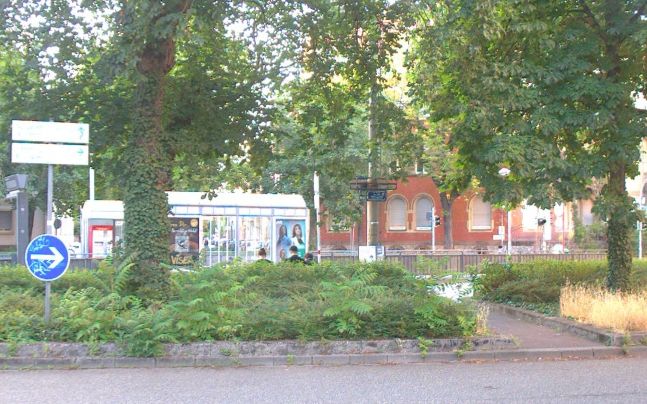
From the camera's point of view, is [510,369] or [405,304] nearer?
[510,369]

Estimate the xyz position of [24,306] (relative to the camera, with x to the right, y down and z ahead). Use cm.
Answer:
(-429, 144, 1243)

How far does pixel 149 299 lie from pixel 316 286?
8.76 feet

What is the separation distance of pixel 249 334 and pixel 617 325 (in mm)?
5735

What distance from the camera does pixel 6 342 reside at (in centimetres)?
1115

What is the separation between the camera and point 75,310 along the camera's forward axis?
43.3 ft

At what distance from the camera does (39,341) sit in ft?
36.9

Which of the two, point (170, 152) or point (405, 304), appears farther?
point (170, 152)

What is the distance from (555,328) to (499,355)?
297cm

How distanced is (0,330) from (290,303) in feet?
12.6

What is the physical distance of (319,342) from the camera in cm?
1161

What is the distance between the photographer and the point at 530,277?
61.1 ft

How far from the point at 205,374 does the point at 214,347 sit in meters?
1.10

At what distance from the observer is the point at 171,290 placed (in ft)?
44.9

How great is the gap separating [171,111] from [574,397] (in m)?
8.39

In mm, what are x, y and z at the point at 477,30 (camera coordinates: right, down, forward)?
(2228, -2370, 12985)

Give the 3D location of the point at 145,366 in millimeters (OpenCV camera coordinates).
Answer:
(-2268, 1989, 11034)

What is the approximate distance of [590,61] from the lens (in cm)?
1559

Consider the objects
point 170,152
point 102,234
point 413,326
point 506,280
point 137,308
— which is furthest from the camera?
point 102,234

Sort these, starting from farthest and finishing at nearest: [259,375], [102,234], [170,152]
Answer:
[102,234], [170,152], [259,375]

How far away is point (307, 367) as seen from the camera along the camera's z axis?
1105 cm

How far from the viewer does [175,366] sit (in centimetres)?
1106
